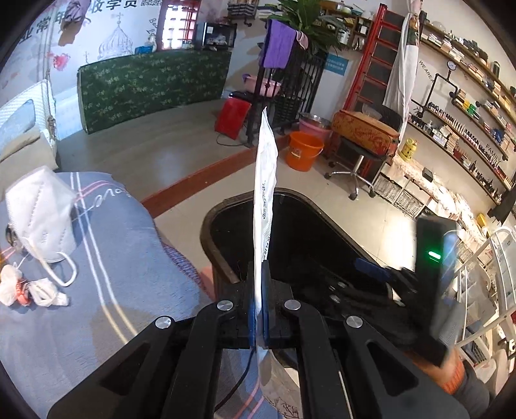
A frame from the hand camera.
| the orange bucket breadth | 23 cm |
| the orange bucket depth value | 142 cm |
